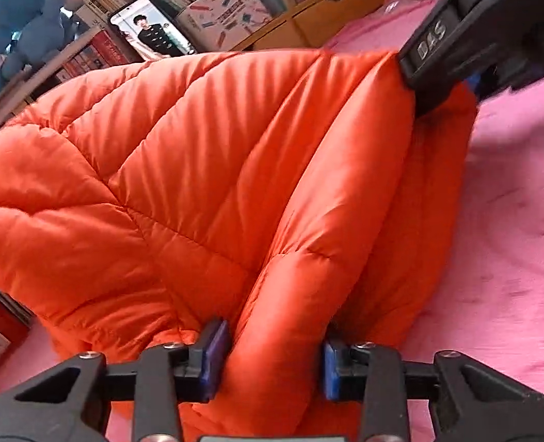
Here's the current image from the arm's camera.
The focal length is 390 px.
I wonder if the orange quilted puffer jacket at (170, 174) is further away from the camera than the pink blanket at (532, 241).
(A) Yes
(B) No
A

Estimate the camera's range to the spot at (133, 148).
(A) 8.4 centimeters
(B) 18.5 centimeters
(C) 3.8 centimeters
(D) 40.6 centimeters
B

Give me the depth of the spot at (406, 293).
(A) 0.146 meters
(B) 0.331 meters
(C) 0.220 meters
A

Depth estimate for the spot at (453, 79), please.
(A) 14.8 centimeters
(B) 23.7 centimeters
A

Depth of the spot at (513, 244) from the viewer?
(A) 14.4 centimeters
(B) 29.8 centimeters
A

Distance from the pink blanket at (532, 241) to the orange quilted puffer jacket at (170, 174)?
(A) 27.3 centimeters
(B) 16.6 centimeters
B

